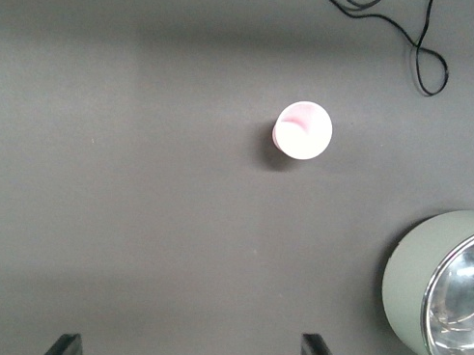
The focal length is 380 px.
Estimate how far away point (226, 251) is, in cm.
60.1
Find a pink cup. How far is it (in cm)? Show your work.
Position in the image: (304, 127)
Edges: (290, 156), (316, 104)
Span in pixels = sqrt((316 - 290)^2 + (156 - 104)^2) = 58 px
Real span: about 8.0 cm
Depth = focal length * real span / span in pixels = 380 * 8.0 / 58 = 52.4 cm
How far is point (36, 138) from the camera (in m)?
0.576
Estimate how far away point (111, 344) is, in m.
0.616
